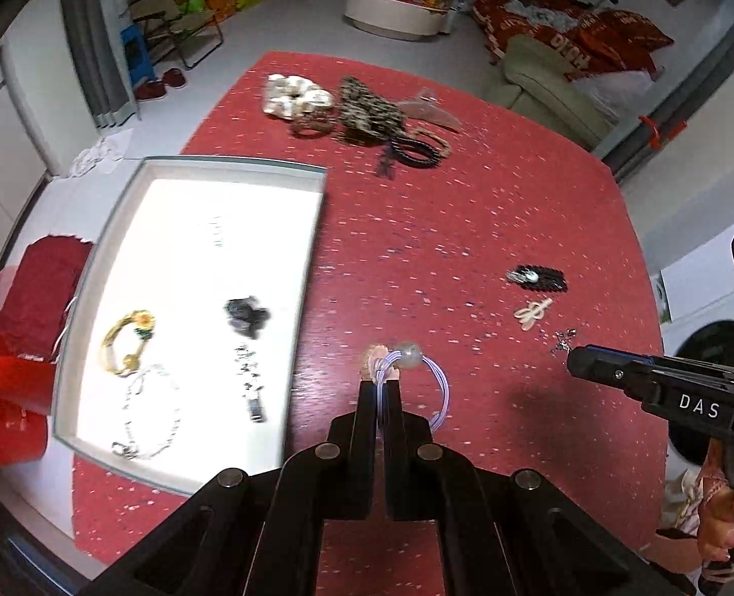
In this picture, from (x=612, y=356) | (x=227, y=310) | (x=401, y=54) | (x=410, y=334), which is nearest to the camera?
(x=612, y=356)

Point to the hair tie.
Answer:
(416, 373)

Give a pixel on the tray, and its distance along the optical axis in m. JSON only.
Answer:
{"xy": [297, 247], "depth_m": 0.277}

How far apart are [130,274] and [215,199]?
0.371 feet

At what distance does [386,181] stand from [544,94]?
3.301ft

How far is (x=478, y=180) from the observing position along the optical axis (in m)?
0.371

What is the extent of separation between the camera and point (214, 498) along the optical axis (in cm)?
5.7

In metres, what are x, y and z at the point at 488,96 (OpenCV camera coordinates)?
(0.532, -0.910, 1.115)

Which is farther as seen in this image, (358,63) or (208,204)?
(358,63)

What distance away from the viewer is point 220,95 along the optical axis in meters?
1.135

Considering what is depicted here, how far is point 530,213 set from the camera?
1.213 feet

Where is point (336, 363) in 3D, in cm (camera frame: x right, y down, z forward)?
(-2.5, 5.3, 24.8)

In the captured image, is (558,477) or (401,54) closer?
(558,477)

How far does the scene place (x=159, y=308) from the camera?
0.754ft

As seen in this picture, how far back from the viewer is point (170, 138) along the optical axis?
3.259 feet

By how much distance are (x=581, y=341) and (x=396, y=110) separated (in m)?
0.372

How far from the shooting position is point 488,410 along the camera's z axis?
25.7 centimetres

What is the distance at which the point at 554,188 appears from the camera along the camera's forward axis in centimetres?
41.2

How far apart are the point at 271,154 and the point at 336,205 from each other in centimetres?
10.7
